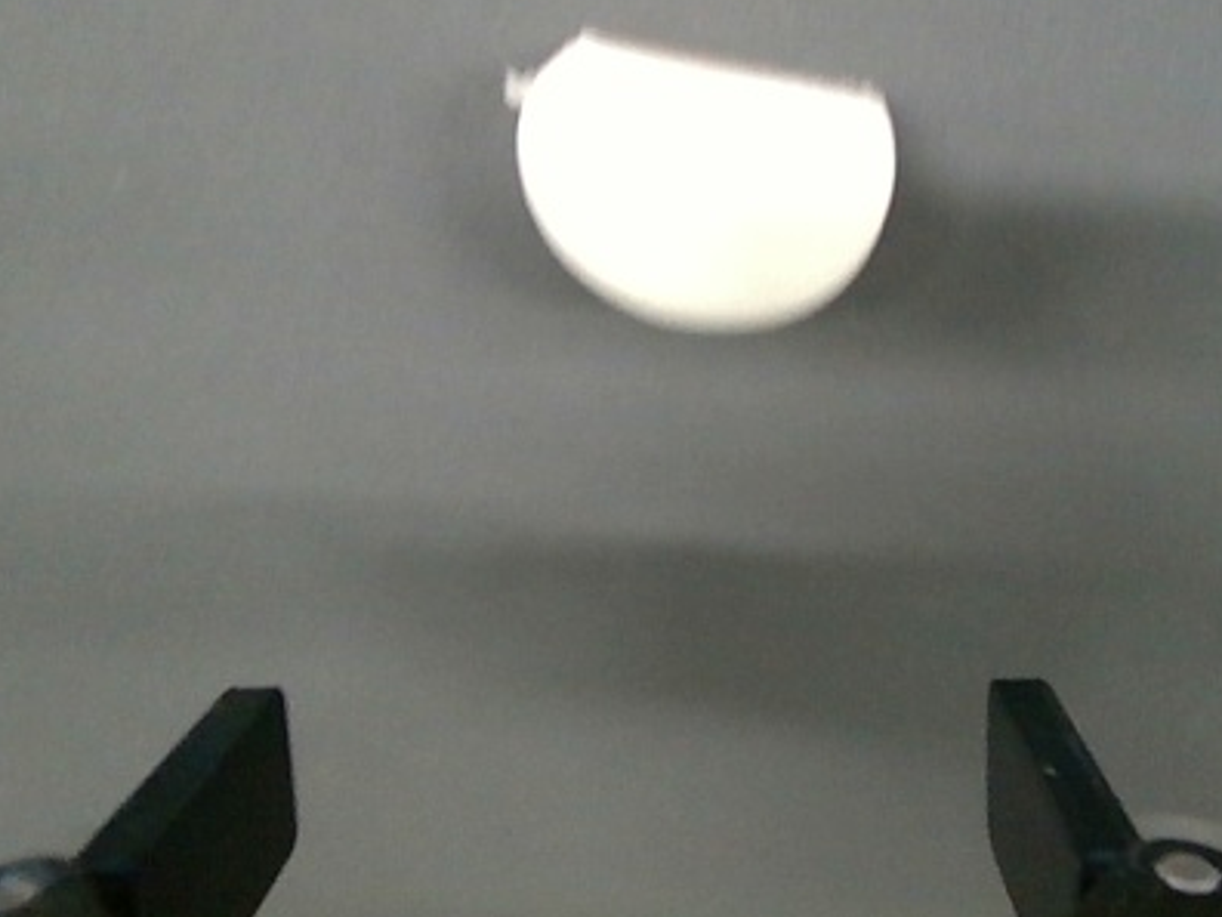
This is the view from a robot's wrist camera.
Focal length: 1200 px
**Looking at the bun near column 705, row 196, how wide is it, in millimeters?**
Approximately 63 millimeters

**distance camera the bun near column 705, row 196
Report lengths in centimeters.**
Approximately 19.9 centimeters

